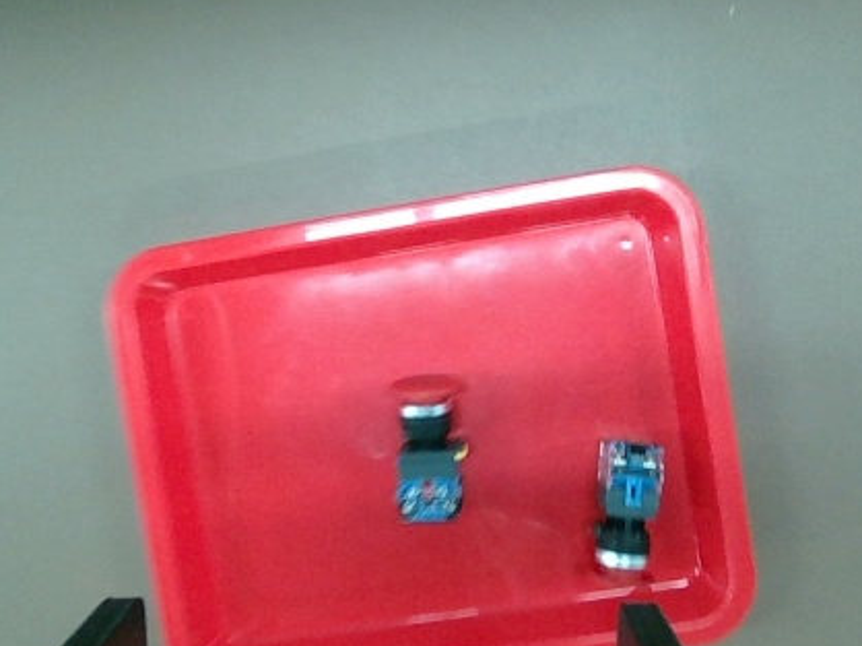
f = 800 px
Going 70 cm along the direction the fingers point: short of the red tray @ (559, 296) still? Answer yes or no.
No
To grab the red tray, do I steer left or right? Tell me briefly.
The red tray? right.
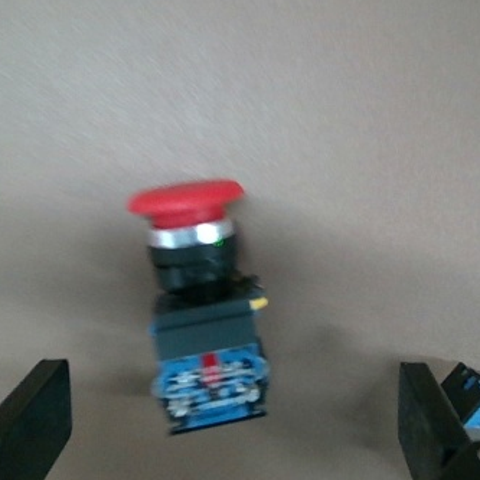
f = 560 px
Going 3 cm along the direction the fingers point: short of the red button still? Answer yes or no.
No
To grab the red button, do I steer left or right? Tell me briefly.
The red button? left.
